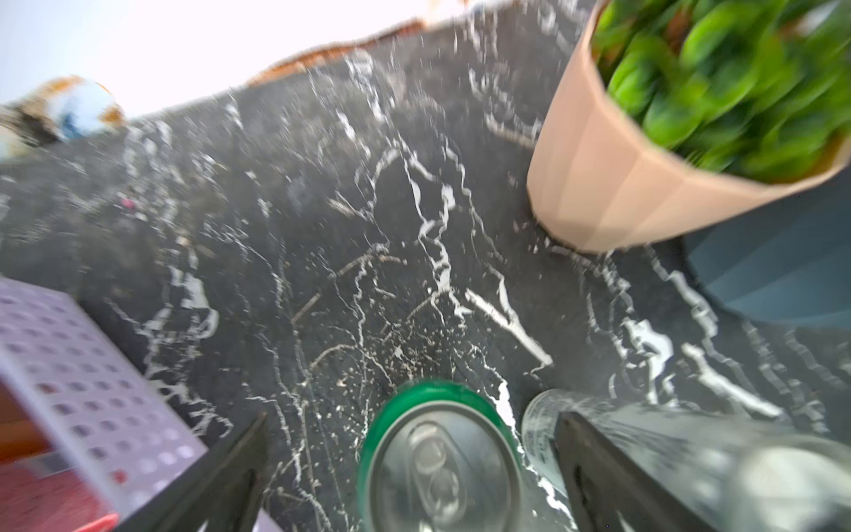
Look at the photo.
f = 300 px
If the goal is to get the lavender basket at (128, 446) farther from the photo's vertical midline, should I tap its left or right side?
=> right
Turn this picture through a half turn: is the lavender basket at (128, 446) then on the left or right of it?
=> right
